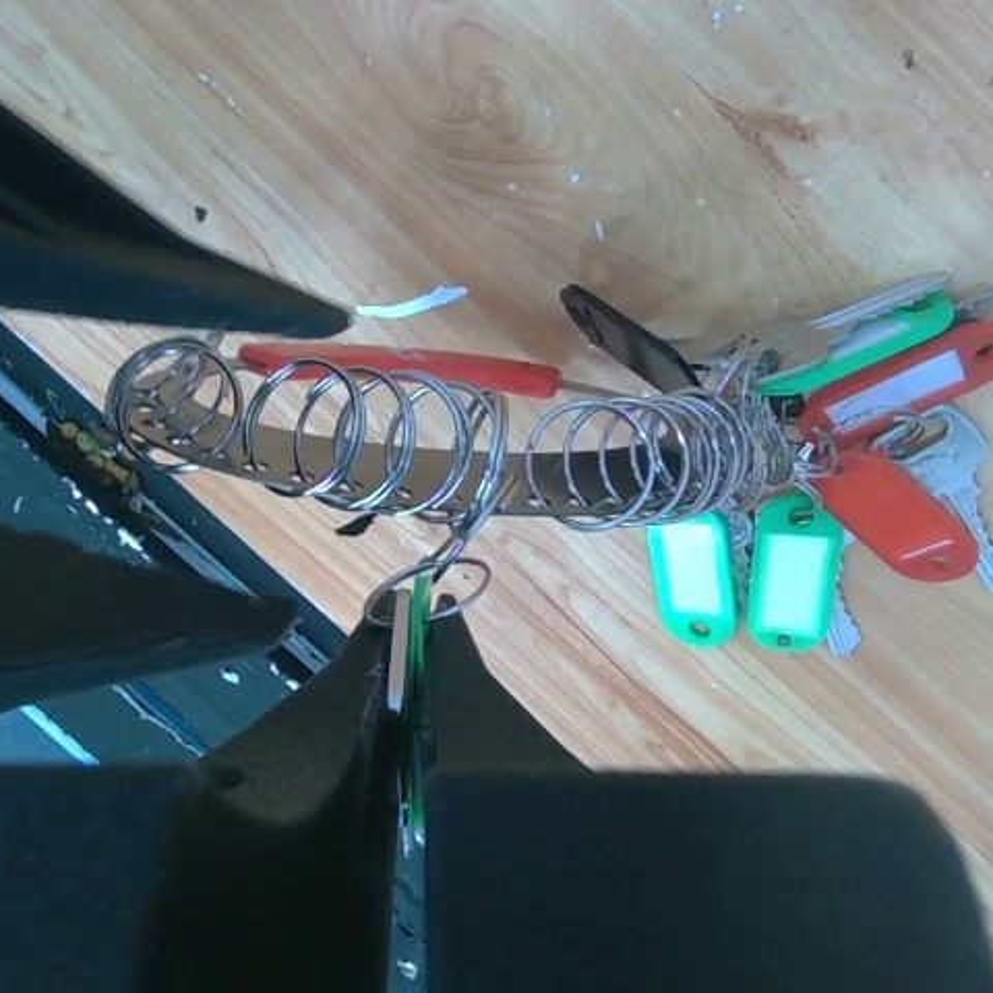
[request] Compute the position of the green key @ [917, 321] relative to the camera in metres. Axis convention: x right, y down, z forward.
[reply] (0.102, -0.038, 0.196)
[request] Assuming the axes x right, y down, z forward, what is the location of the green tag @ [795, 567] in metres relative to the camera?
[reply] (0.087, 0.019, 0.226)
